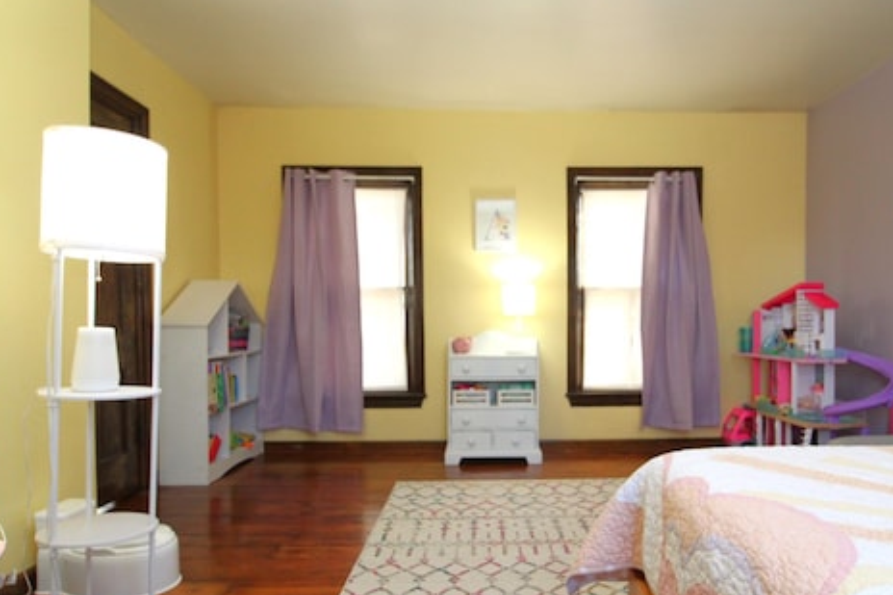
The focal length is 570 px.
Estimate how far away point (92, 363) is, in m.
1.369
